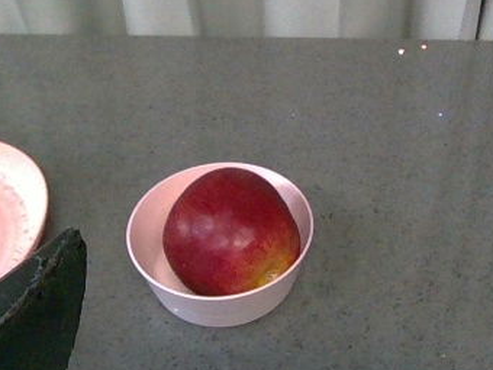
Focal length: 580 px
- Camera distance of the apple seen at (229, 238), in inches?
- 13.6 in.
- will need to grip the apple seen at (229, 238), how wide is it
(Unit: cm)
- 8.1 cm.
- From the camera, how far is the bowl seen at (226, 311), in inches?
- 13.8 in.
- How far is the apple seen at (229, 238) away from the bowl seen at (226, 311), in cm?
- 4.6 cm.
